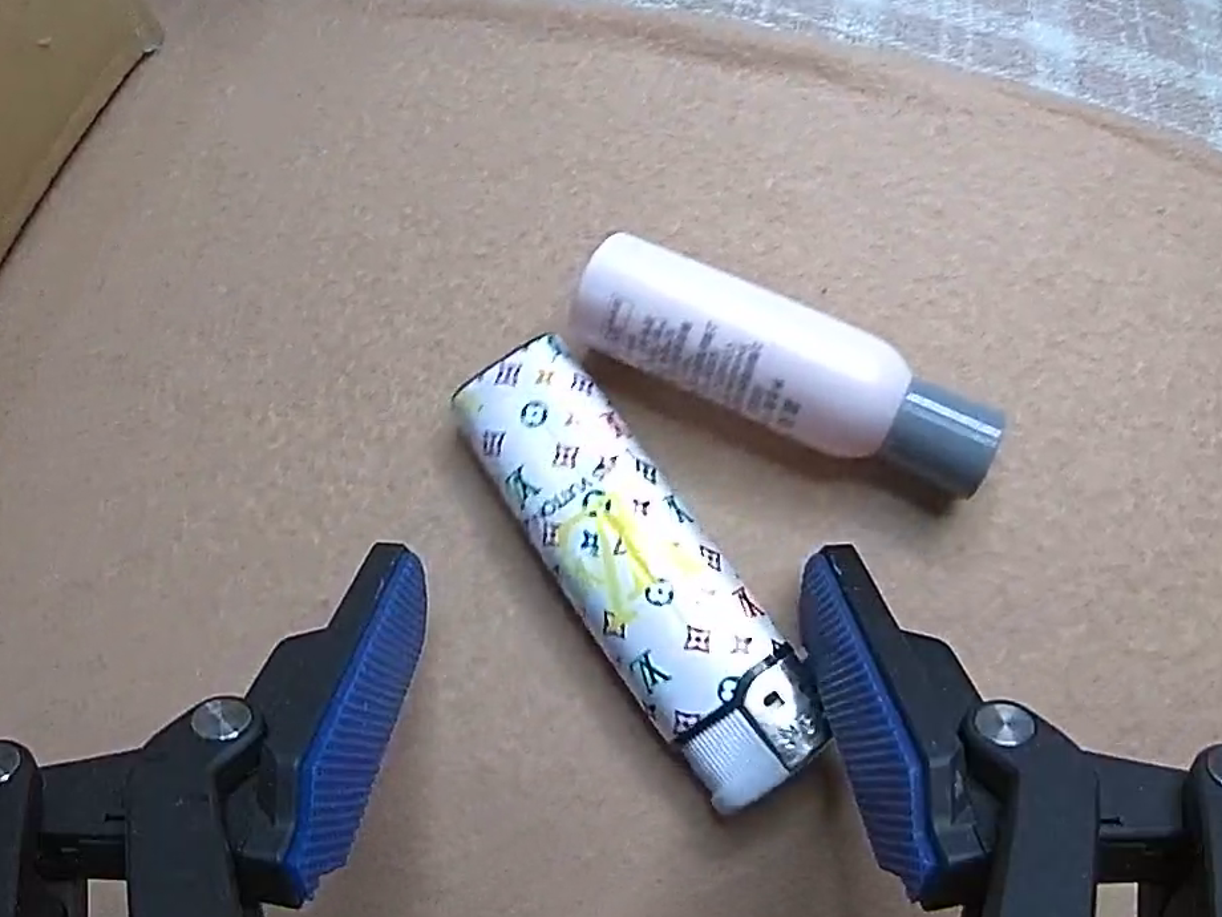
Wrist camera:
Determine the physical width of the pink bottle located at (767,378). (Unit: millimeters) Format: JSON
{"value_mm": 20}

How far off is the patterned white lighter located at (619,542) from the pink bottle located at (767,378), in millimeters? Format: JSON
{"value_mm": 33}

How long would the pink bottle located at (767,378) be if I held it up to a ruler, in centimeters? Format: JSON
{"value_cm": 7.1}

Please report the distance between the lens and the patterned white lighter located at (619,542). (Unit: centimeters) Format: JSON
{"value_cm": 11.8}

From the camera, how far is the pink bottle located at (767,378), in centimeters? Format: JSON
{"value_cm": 12.3}

